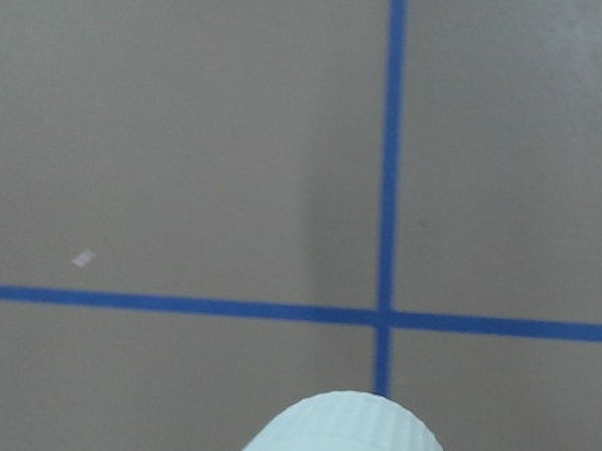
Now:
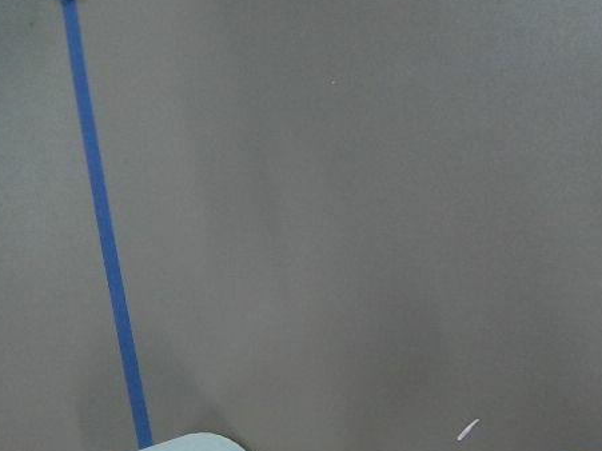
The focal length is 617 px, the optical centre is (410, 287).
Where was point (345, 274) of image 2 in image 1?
[24, 118]
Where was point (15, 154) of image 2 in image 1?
out of view
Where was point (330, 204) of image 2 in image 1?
[25, 60]
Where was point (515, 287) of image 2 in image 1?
[139, 157]
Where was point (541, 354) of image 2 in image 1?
[144, 212]
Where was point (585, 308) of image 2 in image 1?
[181, 184]
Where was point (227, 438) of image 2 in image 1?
out of view
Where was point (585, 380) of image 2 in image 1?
[168, 238]
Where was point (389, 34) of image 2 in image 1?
out of view
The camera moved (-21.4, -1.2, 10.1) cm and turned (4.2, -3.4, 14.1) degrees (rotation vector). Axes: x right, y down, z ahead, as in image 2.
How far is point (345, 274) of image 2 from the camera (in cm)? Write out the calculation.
Same point in image 1: (24, 118)
Lens distortion: small
Without the rotation = (24, 118) rotated by (-4.2, 3.4, -14.1) degrees = (55, 260)
Shift in x = 55 - 345 = -290 px
Pixels from centre = 55 - 410 = -355 px
Depth = (focal length × move right - pixels from centre × move ahead) / shift = (617 × (-21.4) - (-355) × 10.1) / (-290) = (-13203.8 - (-3585.5)) / (-290) = -9618.3 / (-290) = 33.2 cm
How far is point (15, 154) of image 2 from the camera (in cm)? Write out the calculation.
Same point in image 1: out of view, so can't triangulate
Depth ≈ 38.3 cm
